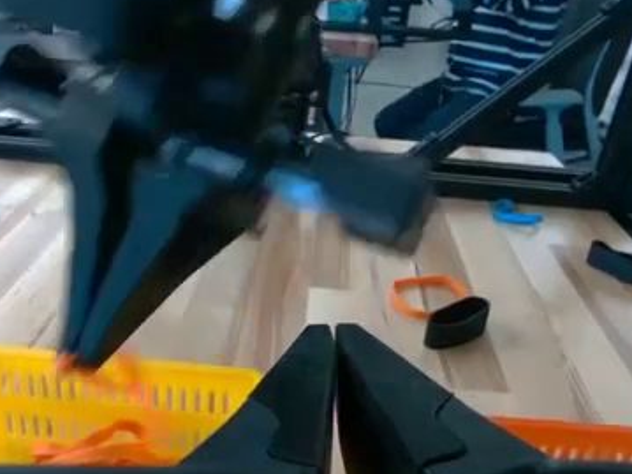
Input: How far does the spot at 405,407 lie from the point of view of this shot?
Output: Looks like 7.1 cm.
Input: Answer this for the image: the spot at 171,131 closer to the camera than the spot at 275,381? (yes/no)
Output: no
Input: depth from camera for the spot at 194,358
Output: 36.4 cm, roughly.
